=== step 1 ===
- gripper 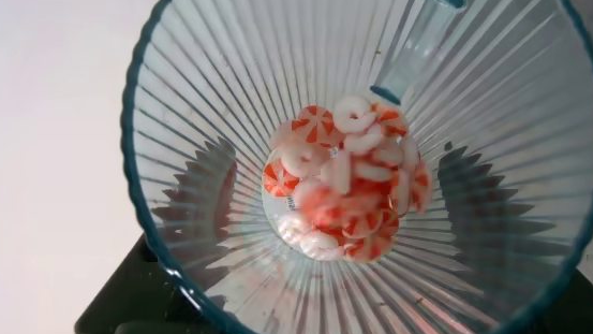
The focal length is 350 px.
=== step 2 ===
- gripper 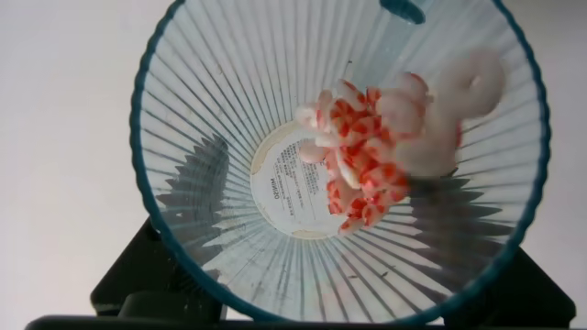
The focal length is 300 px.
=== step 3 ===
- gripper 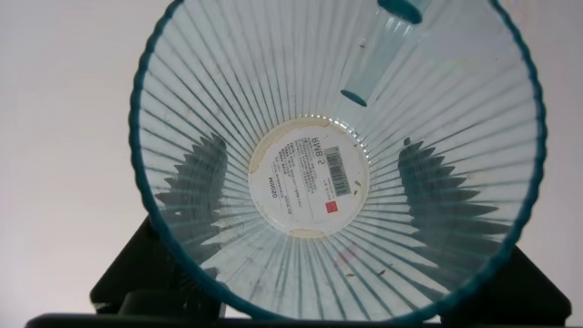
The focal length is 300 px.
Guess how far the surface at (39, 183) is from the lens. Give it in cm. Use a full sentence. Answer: Seen from the camera, the surface at (39, 183) lies at a depth of 26.0cm.
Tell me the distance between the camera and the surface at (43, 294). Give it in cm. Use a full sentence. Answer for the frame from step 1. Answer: The distance between the lens and the surface at (43, 294) is 37.6cm.
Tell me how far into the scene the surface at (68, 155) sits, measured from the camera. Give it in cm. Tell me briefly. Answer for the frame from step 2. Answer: The surface at (68, 155) lies at roughly 29.6cm from the camera.
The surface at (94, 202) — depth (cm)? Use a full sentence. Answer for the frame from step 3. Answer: From where the picture was taken, the surface at (94, 202) is about 26.0cm away.
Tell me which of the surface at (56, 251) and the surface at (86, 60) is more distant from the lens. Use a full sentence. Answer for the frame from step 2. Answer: Between the surface at (56, 251) and the surface at (86, 60), the more distant from the lens is the surface at (56, 251).
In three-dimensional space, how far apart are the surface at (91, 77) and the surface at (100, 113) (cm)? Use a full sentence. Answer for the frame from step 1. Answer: A straight line from the surface at (91, 77) to the surface at (100, 113) would be 3.5cm long.
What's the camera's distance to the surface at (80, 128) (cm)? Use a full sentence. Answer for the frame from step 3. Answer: The surface at (80, 128) has a depth from the camera of 25.8cm.
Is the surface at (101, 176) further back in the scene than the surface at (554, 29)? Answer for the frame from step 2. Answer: Yes.
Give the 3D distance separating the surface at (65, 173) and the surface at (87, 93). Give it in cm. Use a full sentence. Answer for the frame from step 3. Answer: The Euclidean distance from the surface at (65, 173) to the surface at (87, 93) measures 7.4cm.
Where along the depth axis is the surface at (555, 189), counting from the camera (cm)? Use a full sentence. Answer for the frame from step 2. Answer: From where the picture was taken, the surface at (555, 189) is about 28.6cm away.
